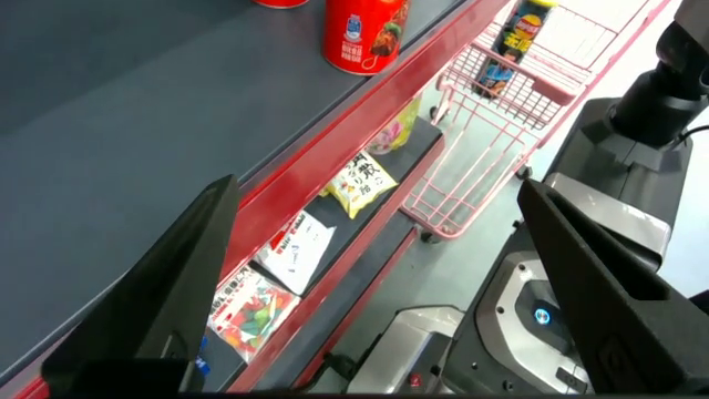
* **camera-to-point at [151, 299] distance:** 8 centimeters
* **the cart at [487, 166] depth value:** 145 centimeters
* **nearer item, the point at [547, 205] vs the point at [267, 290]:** the point at [547, 205]
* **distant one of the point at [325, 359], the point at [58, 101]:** the point at [325, 359]
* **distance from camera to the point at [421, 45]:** 33 centimeters
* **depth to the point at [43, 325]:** 17 centimeters
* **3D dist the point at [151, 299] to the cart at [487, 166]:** 151 centimeters
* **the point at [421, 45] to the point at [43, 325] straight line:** 33 centimeters
